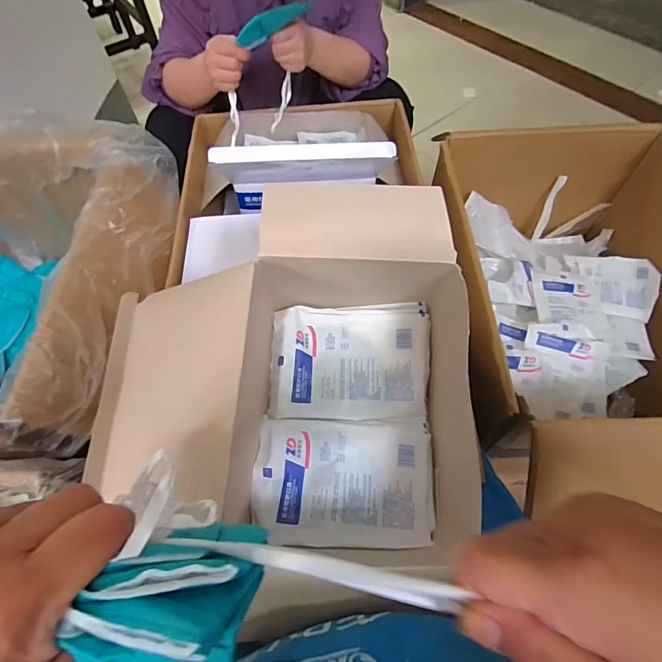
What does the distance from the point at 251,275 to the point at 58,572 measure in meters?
0.27

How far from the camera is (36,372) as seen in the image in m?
0.57

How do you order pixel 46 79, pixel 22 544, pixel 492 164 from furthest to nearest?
pixel 46 79 > pixel 492 164 > pixel 22 544

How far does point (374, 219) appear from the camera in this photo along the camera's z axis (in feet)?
1.28

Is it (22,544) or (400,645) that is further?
(400,645)

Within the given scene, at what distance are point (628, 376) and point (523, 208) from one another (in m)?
0.43

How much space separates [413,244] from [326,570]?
28.7 centimetres

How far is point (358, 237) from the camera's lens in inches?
15.56

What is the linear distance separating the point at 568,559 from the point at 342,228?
318mm

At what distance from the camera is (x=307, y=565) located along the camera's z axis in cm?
18.9

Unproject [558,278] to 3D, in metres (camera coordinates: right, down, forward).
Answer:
(0.458, -0.105, 0.826)

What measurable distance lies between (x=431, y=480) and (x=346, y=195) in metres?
0.32

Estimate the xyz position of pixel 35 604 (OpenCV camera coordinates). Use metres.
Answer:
(-0.114, 0.105, 0.158)

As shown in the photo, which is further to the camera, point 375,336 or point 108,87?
point 108,87

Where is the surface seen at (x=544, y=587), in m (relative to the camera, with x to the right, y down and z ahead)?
(0.077, 0.092, 0.148)

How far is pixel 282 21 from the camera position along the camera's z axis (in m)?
0.67

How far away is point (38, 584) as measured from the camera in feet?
0.52

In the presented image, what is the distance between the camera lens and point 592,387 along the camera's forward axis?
72.5 centimetres

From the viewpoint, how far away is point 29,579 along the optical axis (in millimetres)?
158

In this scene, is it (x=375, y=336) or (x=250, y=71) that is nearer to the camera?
(x=375, y=336)

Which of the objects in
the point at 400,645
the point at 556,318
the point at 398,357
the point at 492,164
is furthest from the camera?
the point at 492,164

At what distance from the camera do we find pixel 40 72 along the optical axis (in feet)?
3.93

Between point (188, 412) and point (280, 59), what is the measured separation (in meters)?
0.66
